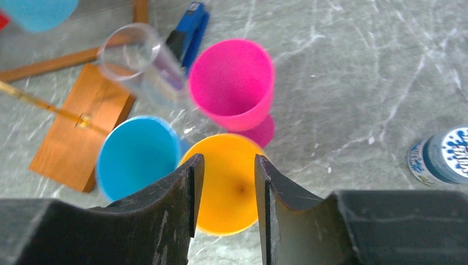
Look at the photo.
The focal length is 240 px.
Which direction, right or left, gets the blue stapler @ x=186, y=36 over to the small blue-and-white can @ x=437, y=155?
right
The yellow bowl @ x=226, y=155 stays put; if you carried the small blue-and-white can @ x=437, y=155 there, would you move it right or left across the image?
left
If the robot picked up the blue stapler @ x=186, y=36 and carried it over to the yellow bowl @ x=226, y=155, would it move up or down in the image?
down
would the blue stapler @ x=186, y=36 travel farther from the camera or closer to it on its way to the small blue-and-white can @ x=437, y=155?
closer
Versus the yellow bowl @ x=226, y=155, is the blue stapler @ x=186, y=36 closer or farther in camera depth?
farther
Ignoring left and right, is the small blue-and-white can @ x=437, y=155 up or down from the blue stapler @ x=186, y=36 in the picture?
down
